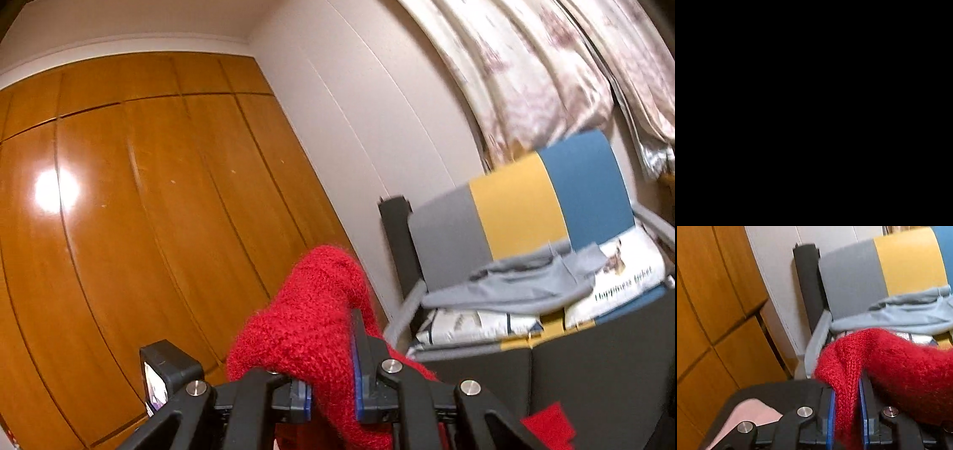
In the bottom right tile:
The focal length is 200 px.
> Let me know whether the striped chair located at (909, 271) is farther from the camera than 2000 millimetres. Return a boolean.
False
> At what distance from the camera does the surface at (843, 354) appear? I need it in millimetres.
About 113 millimetres
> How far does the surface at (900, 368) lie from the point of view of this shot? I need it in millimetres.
About 79 millimetres
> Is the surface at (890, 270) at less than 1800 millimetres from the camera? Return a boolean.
True
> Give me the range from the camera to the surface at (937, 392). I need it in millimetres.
About 61 millimetres
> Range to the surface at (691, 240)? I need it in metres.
About 0.853 metres
